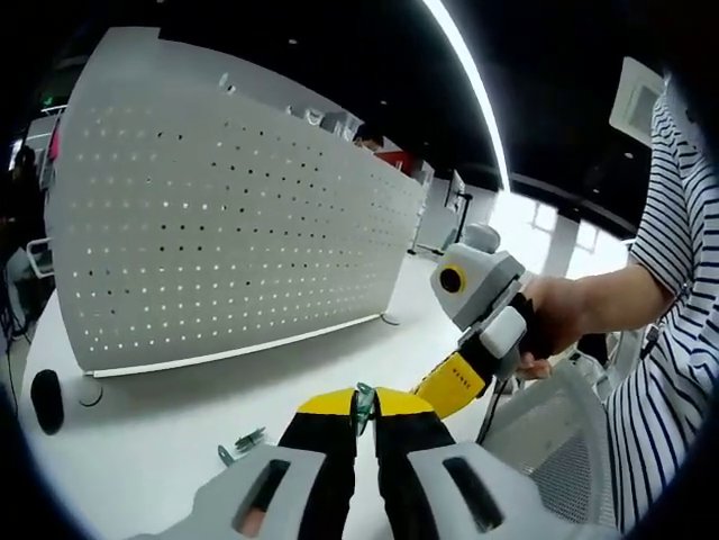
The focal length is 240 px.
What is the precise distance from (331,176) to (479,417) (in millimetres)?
481

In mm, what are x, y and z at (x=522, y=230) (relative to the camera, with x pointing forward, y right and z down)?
(4278, 3538, -1023)

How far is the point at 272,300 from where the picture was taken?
364 millimetres

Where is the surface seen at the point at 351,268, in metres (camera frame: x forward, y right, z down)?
(0.483, -0.021, -0.017)

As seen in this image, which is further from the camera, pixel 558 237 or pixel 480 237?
pixel 558 237

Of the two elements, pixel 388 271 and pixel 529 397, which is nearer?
pixel 529 397

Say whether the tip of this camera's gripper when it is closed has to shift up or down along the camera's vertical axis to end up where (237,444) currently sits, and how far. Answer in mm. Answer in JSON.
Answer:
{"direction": "down", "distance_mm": 136}

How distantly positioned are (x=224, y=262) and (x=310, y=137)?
0.698ft

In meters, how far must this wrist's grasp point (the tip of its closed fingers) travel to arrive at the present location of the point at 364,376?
0.294

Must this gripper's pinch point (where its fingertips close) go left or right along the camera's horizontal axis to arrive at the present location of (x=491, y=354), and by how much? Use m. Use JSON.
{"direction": "right", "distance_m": 0.077}

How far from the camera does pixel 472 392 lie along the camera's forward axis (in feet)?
0.338

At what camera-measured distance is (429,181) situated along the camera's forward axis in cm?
473.4

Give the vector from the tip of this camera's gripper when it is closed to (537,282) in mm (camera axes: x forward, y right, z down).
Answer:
(40, 154, -45)

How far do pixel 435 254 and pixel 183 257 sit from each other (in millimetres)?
2221

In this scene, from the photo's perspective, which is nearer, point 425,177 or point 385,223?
point 385,223

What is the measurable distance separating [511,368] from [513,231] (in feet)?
17.989

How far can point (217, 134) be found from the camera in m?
0.202

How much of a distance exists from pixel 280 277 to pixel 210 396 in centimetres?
21.1

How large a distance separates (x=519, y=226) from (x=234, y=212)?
554.6 centimetres

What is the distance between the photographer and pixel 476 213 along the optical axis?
4.832 m

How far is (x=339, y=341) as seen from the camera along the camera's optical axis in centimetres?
48.1

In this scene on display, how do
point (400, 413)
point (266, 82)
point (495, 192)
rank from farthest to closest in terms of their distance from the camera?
1. point (495, 192)
2. point (266, 82)
3. point (400, 413)

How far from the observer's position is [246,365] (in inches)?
12.87

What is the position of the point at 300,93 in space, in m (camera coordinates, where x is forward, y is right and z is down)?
(2.383, -0.805, -2.408)

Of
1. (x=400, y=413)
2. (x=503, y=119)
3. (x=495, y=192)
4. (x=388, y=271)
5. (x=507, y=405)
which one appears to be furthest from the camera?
(x=495, y=192)

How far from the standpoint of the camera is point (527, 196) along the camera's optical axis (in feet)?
13.694

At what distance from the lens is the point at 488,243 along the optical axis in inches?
7.66
